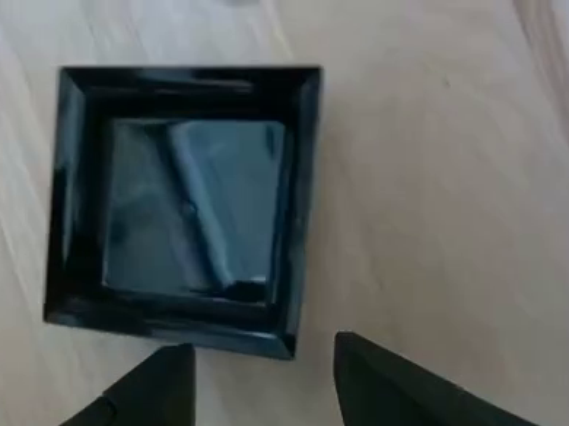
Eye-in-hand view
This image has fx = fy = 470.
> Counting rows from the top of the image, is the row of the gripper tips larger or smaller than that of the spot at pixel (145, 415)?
Smaller.
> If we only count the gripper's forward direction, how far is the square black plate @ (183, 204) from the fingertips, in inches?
Approximately 0.4 in.
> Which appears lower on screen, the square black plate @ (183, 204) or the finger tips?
The finger tips.
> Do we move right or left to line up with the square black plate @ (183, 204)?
Left.
